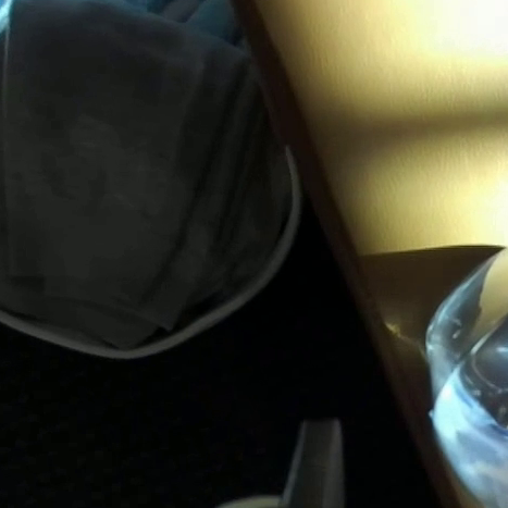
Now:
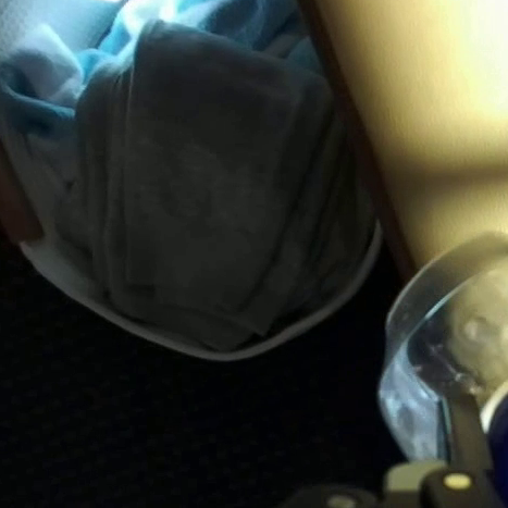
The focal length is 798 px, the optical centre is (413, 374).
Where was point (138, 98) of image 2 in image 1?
[16, 64]
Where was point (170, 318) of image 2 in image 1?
[63, 312]
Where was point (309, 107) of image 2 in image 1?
[213, 74]
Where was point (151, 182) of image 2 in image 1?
[35, 159]
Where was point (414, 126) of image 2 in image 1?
[345, 69]
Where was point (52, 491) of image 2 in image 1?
out of view
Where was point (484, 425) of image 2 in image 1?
moved
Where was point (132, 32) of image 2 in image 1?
out of view
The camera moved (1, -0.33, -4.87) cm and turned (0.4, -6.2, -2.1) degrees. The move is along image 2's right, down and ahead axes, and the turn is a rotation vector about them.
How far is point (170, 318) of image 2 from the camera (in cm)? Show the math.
In image 1: (63, 312)
Lens distortion: small
With the camera's turn undone = (63, 312) rotated by (-0.4, 6.2, 2.1) degrees = (164, 309)
Disparity in y = 309 - 318 = -9 px, too small to triangulate
Depth ~ 76.4 cm
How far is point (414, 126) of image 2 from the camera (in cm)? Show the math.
In image 1: (345, 69)
Lens distortion: small
With the camera's turn undone = (345, 69) rotated by (-0.4, 6.2, 2.1) degrees = (443, 75)
Disparity in y = 75 - 126 = -51 px
Pixels from centre = 75 - 374 = -299 px
Depth = (focal length * move down - pixels from centre * move ahead) / disparity = (798 * (-0.33) - (-299) * (-4.87)) / (-51) = (-263.34 - 1456.13) / (-51) = -1719.47 / (-51) = 33.7 cm
